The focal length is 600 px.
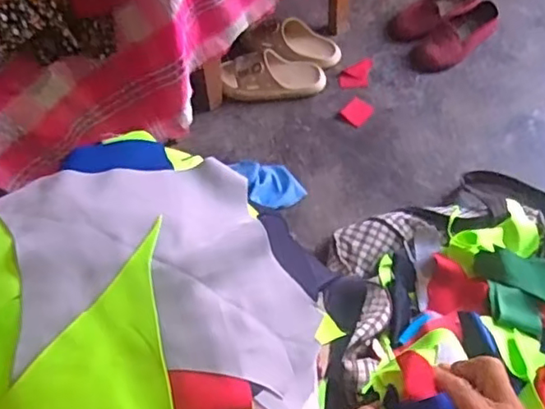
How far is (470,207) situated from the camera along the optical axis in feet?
3.329

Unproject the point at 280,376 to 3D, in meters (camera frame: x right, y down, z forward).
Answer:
(0.006, 0.132, 0.456)

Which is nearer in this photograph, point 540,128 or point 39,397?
point 39,397

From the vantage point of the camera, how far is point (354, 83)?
4.051ft

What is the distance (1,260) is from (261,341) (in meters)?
0.211

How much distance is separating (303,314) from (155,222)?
14.0 centimetres

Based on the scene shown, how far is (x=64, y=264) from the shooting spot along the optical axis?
0.457 meters

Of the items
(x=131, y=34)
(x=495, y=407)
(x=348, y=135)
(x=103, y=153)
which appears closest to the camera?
(x=495, y=407)

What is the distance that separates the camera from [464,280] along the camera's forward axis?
0.902 m

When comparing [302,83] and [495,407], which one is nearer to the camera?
[495,407]

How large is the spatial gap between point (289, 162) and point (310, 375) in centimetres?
69.0

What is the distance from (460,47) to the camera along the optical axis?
125.4 centimetres

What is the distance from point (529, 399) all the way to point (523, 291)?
15.6cm

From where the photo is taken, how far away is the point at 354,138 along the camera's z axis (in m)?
1.155

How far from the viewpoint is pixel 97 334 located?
0.433 metres

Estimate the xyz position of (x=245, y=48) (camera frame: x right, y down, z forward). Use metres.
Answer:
(-0.057, -0.329, 1.259)

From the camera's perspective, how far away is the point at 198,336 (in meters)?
0.440

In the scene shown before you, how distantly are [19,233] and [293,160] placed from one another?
70.2cm

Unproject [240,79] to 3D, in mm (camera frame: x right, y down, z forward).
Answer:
(-63, -248, 1177)

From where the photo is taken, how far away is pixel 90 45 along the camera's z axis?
0.812 meters

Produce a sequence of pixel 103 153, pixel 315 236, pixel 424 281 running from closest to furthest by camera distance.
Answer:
1. pixel 103 153
2. pixel 424 281
3. pixel 315 236

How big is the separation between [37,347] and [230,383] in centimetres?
13.9

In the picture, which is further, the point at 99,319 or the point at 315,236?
the point at 315,236
